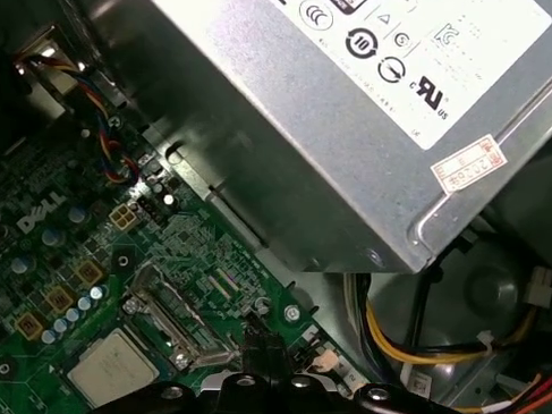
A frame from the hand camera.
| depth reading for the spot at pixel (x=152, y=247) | 22 centimeters |
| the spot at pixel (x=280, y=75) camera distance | 9 centimeters |
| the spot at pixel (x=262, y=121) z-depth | 9 centimeters |
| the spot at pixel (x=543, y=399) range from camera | 19 centimeters |
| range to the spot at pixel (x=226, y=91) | 10 centimeters |
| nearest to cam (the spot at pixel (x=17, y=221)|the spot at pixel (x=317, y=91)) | the spot at pixel (x=317, y=91) |
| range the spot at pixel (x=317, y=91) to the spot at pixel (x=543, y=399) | 17 centimeters |
